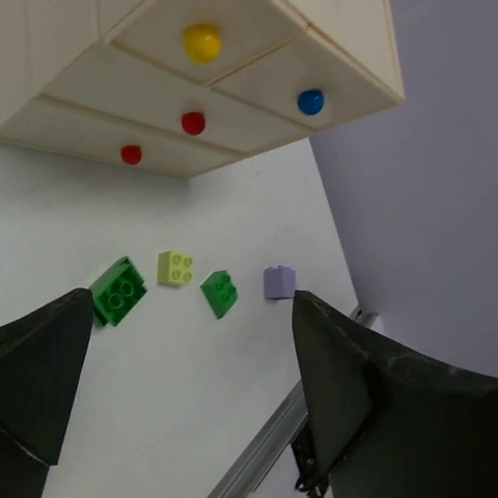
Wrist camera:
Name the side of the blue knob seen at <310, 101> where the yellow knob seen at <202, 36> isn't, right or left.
right
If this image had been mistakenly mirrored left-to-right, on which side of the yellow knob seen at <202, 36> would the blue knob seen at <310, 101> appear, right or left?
left
